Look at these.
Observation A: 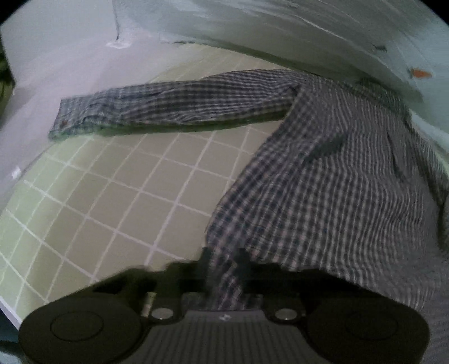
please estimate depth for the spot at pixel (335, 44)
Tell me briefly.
It's about 311 mm away.

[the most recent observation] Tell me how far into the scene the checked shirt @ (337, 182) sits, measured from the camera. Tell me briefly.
The depth is 203 mm.

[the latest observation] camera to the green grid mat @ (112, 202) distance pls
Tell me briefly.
Close to 169 mm.

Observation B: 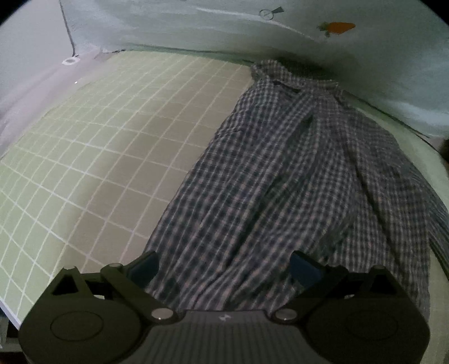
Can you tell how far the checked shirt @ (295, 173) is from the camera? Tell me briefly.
I'd estimate 210 mm.

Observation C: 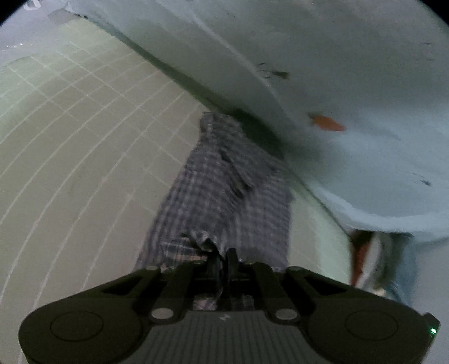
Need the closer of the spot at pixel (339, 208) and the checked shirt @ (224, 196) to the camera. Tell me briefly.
Closer: the checked shirt @ (224, 196)

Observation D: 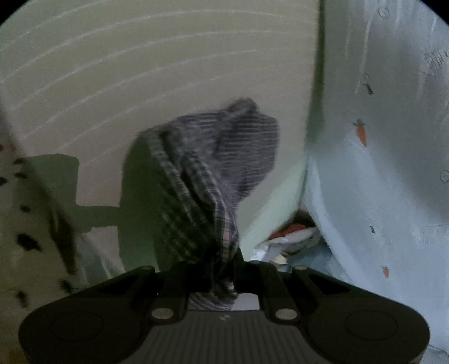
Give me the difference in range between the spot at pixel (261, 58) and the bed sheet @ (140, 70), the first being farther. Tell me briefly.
About 112 mm.

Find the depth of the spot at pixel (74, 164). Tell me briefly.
202 mm or so.

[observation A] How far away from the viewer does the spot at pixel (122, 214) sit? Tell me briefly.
I'd estimate 164 mm.

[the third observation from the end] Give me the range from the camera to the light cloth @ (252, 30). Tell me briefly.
Around 320 mm.

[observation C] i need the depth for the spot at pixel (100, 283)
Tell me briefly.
Its depth is about 167 mm.

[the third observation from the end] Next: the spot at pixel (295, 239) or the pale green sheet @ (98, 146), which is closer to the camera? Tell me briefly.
The spot at pixel (295, 239) sits closer.

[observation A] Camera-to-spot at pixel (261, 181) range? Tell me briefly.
Roughly 190 mm from the viewpoint.

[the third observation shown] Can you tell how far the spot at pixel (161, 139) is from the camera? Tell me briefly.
288 mm.

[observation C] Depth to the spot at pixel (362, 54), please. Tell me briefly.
205 mm, roughly.

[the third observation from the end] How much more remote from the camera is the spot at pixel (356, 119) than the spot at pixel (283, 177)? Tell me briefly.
About 121 mm further away.

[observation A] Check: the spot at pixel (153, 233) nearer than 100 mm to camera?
no

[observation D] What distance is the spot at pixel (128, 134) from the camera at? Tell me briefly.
Somewhere near 237 mm.

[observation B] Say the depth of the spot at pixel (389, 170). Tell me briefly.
The depth is 272 mm.

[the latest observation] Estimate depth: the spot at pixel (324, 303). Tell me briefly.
Maybe 60 mm.

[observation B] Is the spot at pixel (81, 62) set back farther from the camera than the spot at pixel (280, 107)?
yes

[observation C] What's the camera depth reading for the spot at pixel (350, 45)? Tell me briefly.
204 mm or so.

